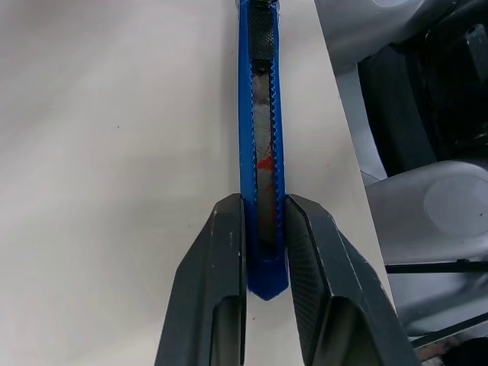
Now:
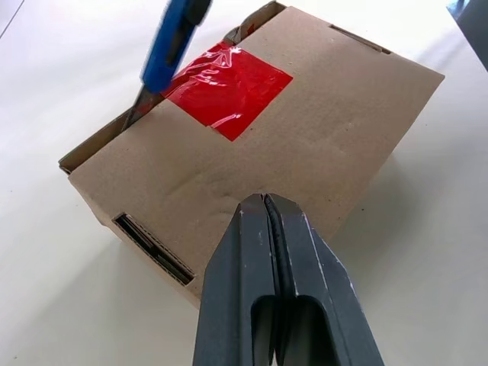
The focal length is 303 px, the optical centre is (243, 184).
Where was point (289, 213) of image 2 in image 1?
on the gripper
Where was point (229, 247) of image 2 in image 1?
on the gripper
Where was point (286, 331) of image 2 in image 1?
on the gripper
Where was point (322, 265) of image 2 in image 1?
on the gripper
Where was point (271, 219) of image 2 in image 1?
on the gripper
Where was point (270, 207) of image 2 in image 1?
on the gripper
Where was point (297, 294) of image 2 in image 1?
on the gripper
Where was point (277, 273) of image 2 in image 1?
on the gripper
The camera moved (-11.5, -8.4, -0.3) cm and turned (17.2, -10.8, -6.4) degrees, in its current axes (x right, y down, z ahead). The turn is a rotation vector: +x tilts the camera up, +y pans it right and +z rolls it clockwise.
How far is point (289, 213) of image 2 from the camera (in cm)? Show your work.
Match in image 1: it moves with the camera, so can't triangulate
Estimated depth: about 8.7 cm
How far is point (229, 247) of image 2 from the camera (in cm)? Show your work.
Match in image 1: it moves with the camera, so can't triangulate
Estimated depth: about 7.0 cm
